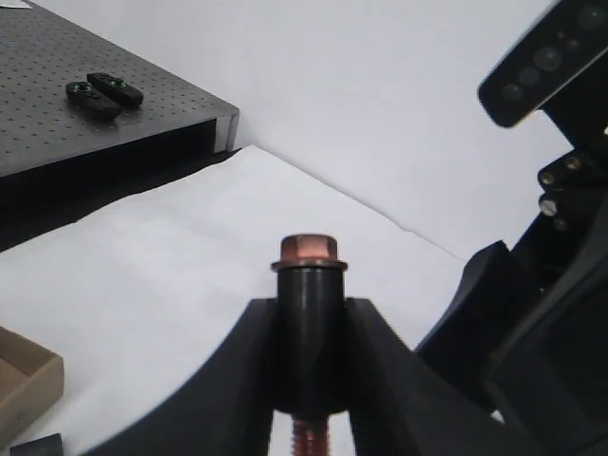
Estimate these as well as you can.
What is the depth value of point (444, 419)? approximately 6.7 cm
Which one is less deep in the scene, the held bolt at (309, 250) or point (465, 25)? the held bolt at (309, 250)
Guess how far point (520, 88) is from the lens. approximately 15.6 cm
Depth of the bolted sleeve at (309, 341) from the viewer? approximately 10.6 cm
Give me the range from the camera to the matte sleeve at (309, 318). approximately 10.7 cm
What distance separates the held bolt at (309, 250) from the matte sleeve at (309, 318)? approximately 1.7 cm
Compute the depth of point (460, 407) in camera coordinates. approximately 7.1 cm
